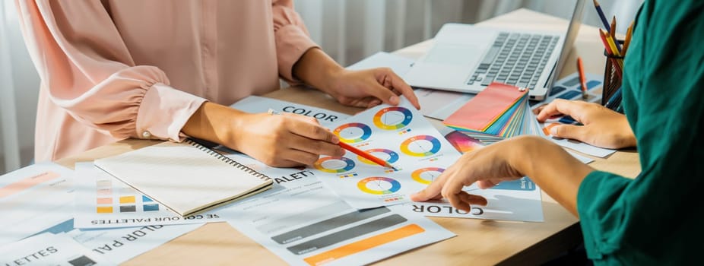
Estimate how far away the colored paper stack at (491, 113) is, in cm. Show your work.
Opposite edges: (443, 120), (528, 132)
Physical size: about 15.3 cm
Size in the image = sqrt((528 - 443)^2 + (132 - 120)^2) = 86 px
Focal length: about 760 px
Depth = focal length * physical size / size in the image = 760 * 15.3 / 86 = 135.2 cm
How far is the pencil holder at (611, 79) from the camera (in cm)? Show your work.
Opposite edges: (616, 39), (611, 109)
Physical size: about 12.7 cm
Size in the image = sqrt((616 - 611)^2 + (109 - 39)^2) = 70 px
Depth = focal length * physical size / size in the image = 760 * 12.7 / 70 = 137.9 cm
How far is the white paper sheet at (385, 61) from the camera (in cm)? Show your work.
Opposite edges: (347, 67), (414, 60)
Physical size: about 14.9 cm
Size in the image = sqrt((414 - 347)^2 + (67 - 60)^2) = 67 px
Depth = focal length * physical size / size in the image = 760 * 14.9 / 67 = 169.0 cm
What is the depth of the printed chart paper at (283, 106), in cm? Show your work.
Opposite edges: (236, 101), (343, 119)
Physical size: about 20.6 cm
Size in the image = sqrt((343 - 236)^2 + (119 - 101)^2) = 109 px
Depth = focal length * physical size / size in the image = 760 * 20.6 / 109 = 143.6 cm
